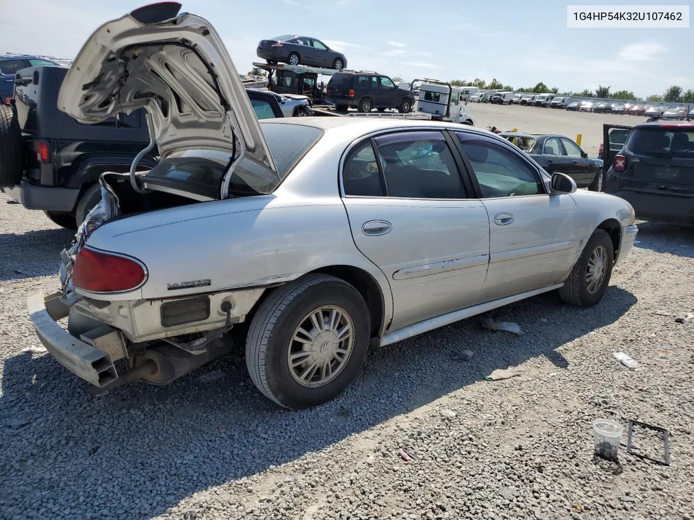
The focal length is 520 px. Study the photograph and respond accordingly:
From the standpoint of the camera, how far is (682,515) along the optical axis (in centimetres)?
243

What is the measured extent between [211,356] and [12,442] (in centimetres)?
106

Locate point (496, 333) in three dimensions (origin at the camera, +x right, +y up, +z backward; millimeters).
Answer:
(1229, -605, -4316)

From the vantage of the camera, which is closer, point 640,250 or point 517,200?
point 517,200

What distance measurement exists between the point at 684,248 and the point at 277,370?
7286 millimetres

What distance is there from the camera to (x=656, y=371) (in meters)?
3.79

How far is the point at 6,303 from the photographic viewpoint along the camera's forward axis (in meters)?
4.36

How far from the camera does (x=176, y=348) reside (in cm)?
288

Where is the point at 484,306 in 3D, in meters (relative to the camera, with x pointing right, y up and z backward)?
(1.04, -0.35, -3.95)

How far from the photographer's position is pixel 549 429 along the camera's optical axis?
300 centimetres

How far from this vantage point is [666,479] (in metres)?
2.66

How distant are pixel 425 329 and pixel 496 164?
1483 mm

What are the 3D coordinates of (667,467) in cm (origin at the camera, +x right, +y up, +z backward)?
(168, -109, -275)

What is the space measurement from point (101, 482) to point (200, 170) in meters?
1.72

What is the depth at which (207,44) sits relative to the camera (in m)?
2.45

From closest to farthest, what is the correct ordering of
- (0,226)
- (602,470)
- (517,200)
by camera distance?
(602,470) < (517,200) < (0,226)

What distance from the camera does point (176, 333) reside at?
2594mm

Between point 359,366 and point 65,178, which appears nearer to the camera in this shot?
point 359,366

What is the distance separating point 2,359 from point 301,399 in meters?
2.09

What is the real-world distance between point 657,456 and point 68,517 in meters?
2.91

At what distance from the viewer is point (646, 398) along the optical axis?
340cm

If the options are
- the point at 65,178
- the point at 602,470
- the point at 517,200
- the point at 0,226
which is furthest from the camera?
the point at 0,226
